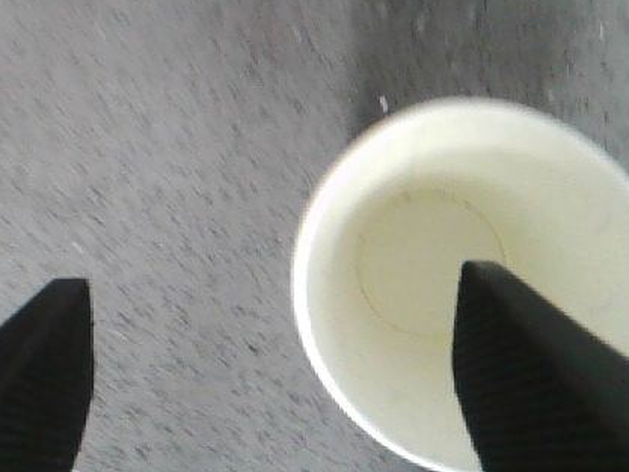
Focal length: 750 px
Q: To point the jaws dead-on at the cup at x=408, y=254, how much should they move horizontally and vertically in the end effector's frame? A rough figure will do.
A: Right by 5 cm; down by 7 cm
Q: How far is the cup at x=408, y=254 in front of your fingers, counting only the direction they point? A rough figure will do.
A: Roughly 13 cm
